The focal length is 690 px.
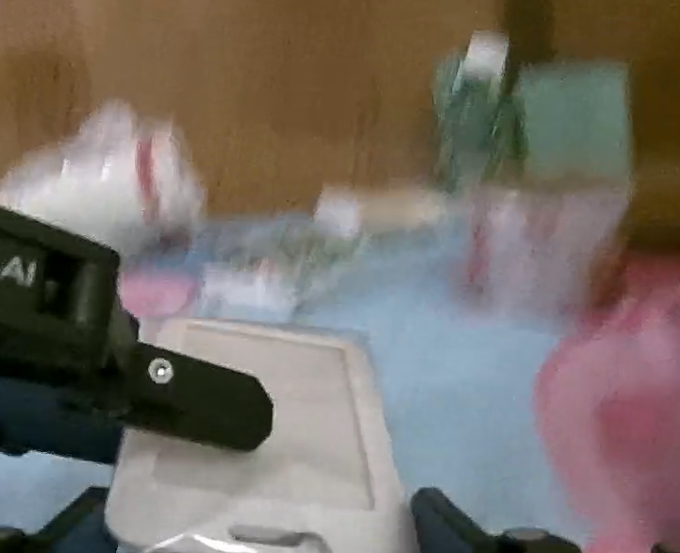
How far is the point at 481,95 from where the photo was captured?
0.466m

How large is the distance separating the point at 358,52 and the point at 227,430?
0.466 m

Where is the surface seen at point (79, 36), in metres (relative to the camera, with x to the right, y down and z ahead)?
(-0.228, -0.221, 0.576)

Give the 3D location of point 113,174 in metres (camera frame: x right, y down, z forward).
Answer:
(-0.162, -0.076, 0.486)

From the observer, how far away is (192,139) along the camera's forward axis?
1.939 ft

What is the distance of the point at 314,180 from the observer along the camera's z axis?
58.1cm

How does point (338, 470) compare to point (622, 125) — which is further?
point (622, 125)

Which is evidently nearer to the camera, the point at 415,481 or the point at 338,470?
the point at 338,470

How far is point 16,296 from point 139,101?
531 mm

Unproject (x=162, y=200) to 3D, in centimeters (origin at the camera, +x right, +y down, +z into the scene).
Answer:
(-12.5, -5.5, 48.8)

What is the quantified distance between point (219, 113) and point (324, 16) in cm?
12.3

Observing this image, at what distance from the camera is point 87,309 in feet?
0.346

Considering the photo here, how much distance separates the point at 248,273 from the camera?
0.349 metres

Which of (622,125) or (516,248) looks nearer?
(516,248)

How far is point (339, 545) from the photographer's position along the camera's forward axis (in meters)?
0.115

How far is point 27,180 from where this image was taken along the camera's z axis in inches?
19.50

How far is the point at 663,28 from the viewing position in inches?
17.90

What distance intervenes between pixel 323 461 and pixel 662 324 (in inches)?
8.54

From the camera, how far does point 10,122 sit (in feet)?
2.043

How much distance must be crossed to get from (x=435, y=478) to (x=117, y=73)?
1.639 ft

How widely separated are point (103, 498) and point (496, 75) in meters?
0.423

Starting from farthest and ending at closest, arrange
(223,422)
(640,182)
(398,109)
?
1. (398,109)
2. (640,182)
3. (223,422)

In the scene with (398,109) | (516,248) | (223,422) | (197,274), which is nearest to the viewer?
(223,422)
